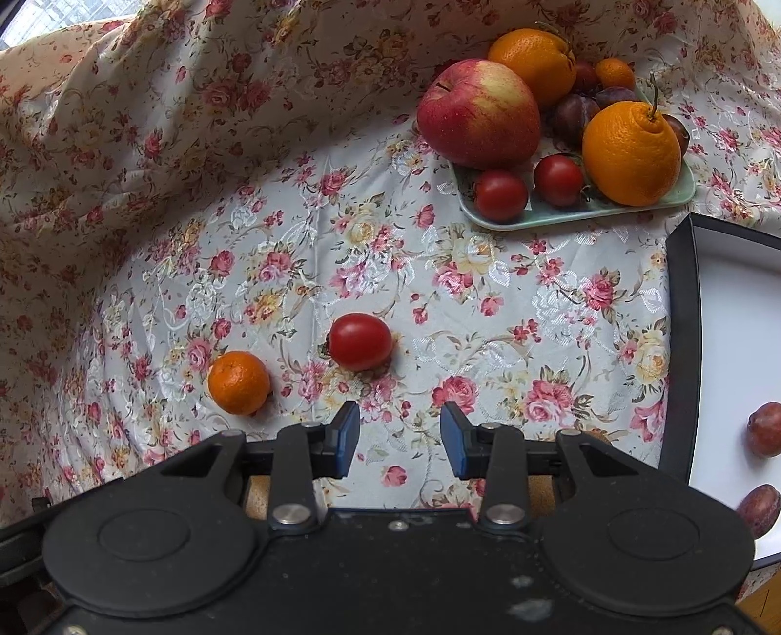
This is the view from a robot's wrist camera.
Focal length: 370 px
> teleop here, will the red tomato at (359,342) fit between the pads at 2.2 inches open?
Yes
